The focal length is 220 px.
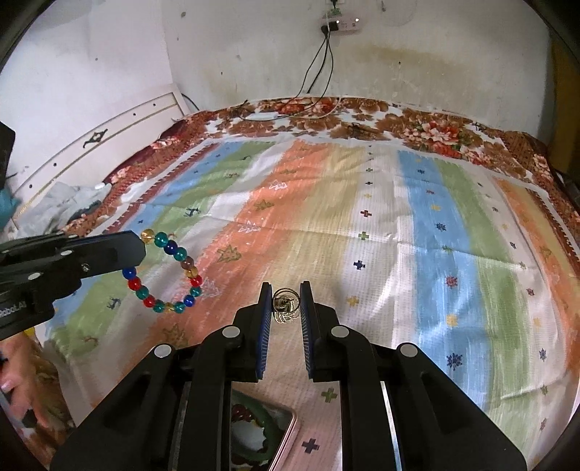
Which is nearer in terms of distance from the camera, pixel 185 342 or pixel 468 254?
pixel 185 342

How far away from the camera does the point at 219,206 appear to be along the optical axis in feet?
1.42

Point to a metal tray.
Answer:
[290,430]

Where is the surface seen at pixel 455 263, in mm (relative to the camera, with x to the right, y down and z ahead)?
(251, 39, 266)

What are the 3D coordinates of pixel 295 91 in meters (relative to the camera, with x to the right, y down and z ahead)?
(0.028, -0.693, 0.892)

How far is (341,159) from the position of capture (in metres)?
0.53

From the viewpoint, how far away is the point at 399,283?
260 mm

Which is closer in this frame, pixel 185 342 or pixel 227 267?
pixel 185 342

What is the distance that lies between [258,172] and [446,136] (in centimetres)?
69.9

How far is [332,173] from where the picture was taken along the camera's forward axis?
0.49 meters

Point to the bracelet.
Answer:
(167, 271)

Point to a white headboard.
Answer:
(109,134)

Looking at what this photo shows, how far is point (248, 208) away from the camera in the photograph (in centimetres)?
42.0

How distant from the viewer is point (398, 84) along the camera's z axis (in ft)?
2.31

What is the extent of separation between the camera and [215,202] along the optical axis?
44.4 centimetres

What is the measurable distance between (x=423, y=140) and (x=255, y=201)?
0.62 m

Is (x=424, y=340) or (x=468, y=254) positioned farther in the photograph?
(x=468, y=254)

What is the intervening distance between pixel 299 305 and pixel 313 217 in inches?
10.72

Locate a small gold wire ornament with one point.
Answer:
(286, 306)

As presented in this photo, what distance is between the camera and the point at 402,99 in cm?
74.7

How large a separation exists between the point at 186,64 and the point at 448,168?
1.37 m
